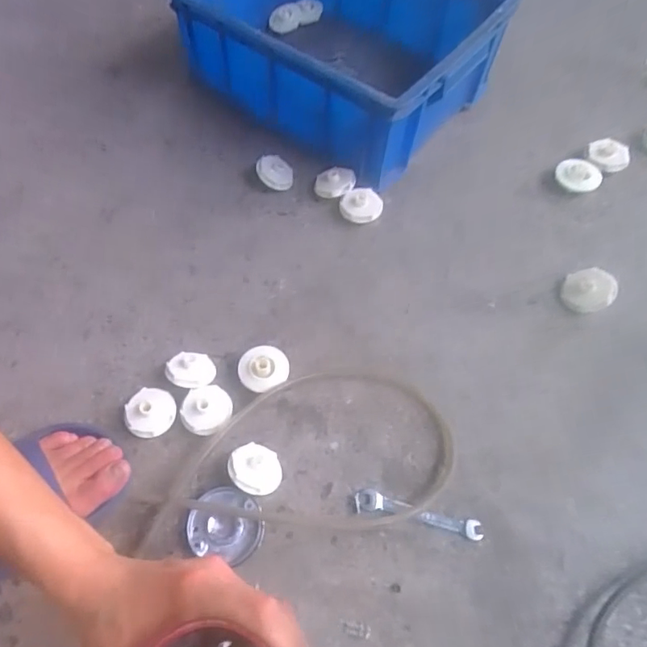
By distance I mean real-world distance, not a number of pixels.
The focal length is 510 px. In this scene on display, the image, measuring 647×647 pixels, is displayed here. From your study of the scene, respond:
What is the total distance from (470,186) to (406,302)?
230 millimetres

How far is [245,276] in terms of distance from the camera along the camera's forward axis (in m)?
0.644

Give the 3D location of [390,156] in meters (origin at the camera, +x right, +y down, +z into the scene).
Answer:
(0.082, -0.216, 0.681)

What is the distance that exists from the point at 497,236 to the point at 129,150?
55.6 cm

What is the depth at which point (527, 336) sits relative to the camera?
634 mm

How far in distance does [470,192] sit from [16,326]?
0.639m

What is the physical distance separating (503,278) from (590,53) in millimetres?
493

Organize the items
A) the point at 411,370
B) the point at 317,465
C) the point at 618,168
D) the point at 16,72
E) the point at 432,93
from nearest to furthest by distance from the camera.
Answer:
the point at 317,465 → the point at 411,370 → the point at 432,93 → the point at 618,168 → the point at 16,72

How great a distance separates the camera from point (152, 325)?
1.979ft

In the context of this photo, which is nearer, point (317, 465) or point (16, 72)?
point (317, 465)

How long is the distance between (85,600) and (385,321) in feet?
1.437

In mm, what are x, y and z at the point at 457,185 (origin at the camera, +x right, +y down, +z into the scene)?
(186, -196, 762)

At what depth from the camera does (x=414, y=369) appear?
0.599 meters

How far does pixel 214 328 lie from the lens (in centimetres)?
60.8

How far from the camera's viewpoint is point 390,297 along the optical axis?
64.5 centimetres

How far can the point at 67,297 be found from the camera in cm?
62.1

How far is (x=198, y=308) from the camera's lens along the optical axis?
62.4 cm

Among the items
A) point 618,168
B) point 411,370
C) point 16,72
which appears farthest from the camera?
point 16,72

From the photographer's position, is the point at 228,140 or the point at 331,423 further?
the point at 228,140

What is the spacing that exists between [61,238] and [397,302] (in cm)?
46.0

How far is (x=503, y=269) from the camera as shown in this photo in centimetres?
68.3

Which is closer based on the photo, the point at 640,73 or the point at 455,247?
the point at 455,247

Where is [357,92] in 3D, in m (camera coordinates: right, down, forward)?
(0.038, -0.279, 0.632)
